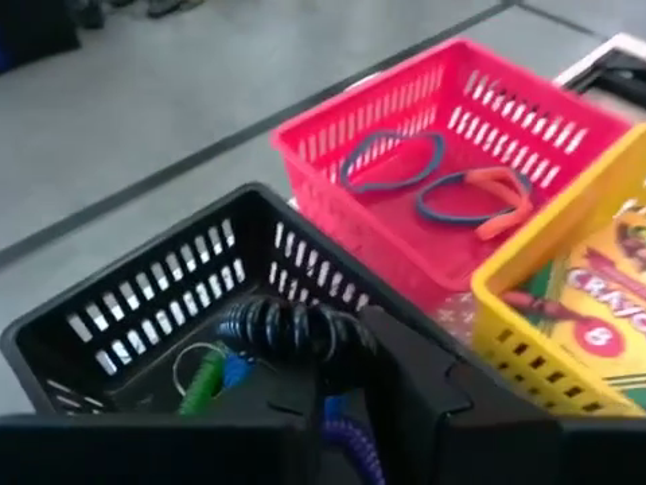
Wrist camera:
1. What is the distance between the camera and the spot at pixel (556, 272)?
19.4 centimeters.
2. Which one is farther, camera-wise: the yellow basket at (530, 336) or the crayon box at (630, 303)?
The crayon box.
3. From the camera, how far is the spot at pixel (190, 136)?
182.2 centimeters.
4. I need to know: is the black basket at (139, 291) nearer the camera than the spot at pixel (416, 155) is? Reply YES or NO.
YES.
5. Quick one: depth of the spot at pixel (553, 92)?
24.5 centimeters.
